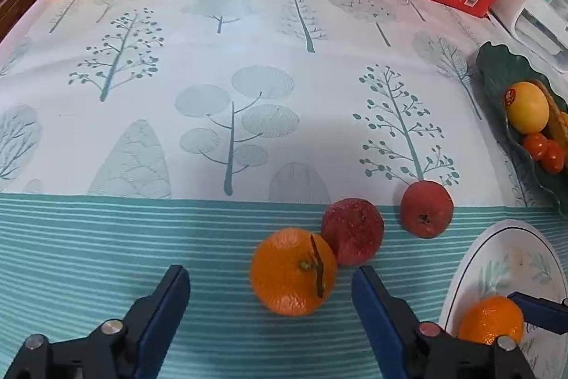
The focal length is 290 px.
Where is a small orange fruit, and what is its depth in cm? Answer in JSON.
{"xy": [293, 267], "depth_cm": 11.5}
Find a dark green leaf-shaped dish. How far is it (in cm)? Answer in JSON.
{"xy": [499, 67], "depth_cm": 23.4}
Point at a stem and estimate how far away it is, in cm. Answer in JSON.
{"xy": [228, 172], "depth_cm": 16.6}
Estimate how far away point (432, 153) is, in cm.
18.6
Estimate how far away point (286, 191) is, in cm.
16.4
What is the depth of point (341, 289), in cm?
14.6
